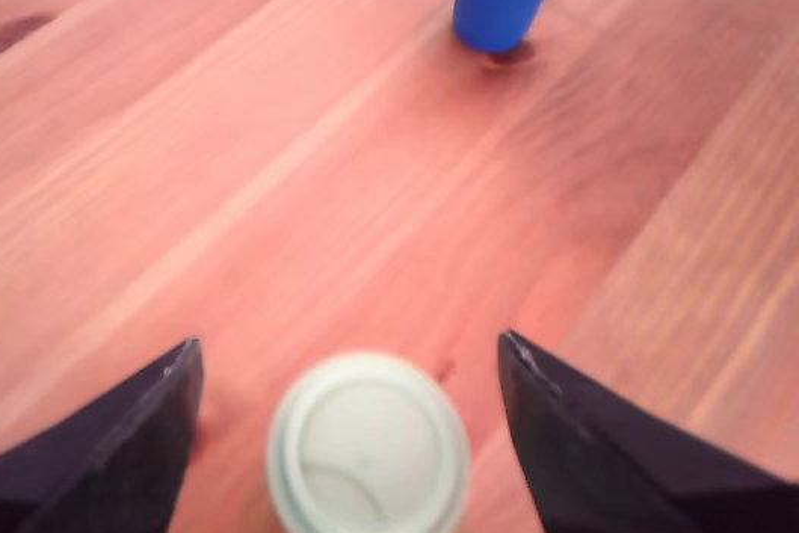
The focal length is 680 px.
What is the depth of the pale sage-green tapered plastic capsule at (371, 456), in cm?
12.1
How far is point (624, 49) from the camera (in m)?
0.227
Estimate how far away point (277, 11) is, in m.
0.234
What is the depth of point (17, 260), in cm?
18.5
